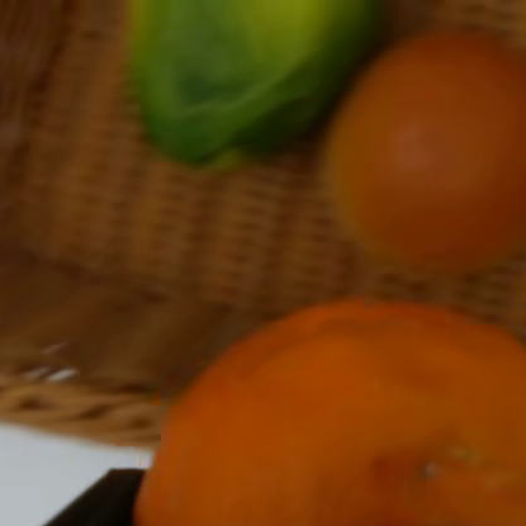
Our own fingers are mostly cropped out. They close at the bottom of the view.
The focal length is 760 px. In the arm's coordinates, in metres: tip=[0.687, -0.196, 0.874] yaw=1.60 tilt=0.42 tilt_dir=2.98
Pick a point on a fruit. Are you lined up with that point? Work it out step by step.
Fruit: pixel (444, 155)
Spot straight below the gripper: (391, 505)
Error right in the picture ~ 0.022 m
Error up in the picture ~ 0.070 m
Picture right, in the arm's axes = (cos(yaw), sin(yaw)) = (cos(1.60), sin(1.60)) = (-0.029, 1.000)
Picture up, in the arm's axes = (-sin(yaw), cos(yaw)) = (-1.000, -0.029)
Move = error right * picture right + error up * picture up = 0.022 * (-0.029, 1.000) + 0.070 * (-1.000, -0.029) = (-0.071, 0.020) m
New position = tip + move = (0.687, -0.196) + (-0.071, 0.020) = (0.616, -0.176) m
Length of the move = sqrt((-0.071)**2 + 0.020**2) = 0.074 m
Lined up (within 0.02 m)? 0.074 >= 0.02, so no
